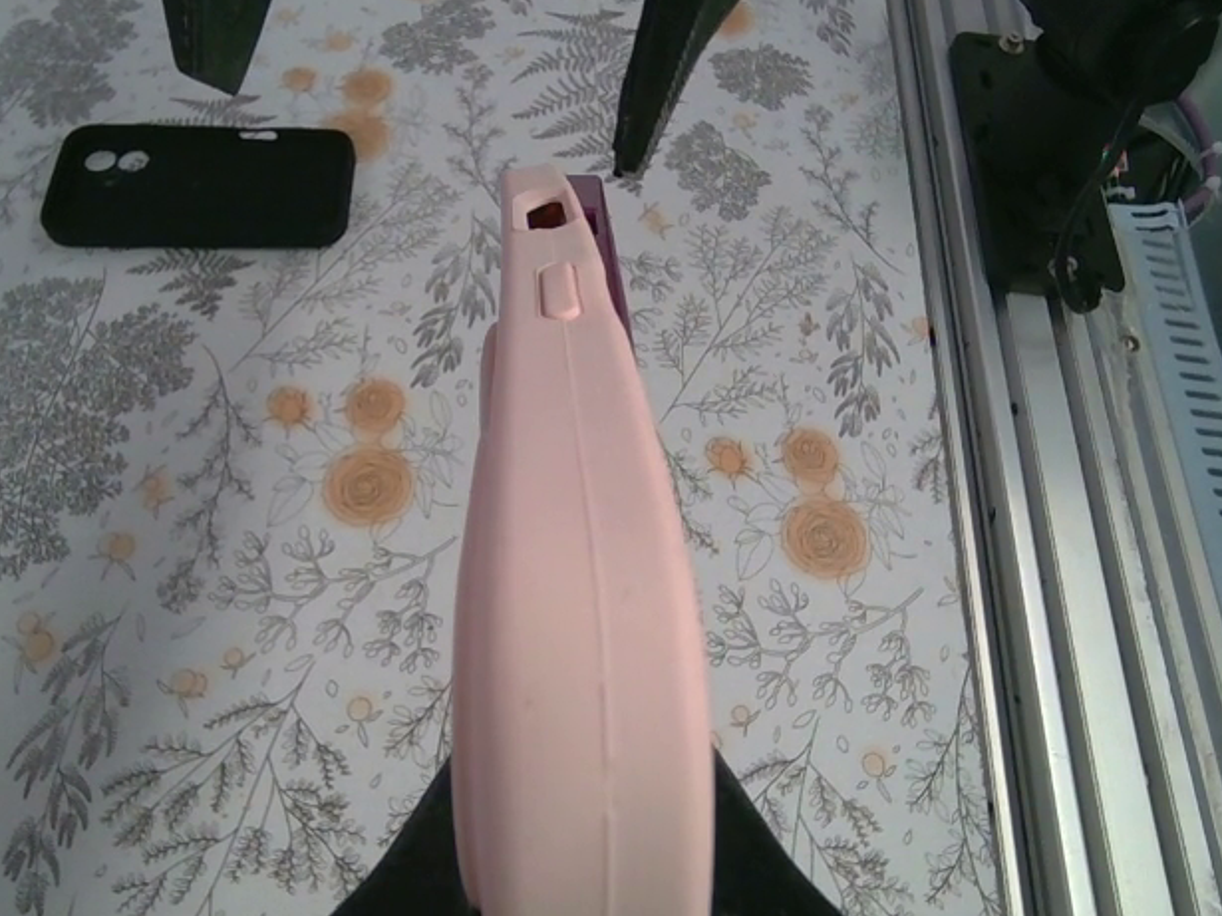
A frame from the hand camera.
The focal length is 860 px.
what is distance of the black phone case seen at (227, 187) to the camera 447 mm.
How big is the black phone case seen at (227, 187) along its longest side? 155 mm.
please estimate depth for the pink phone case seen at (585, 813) 59 mm.
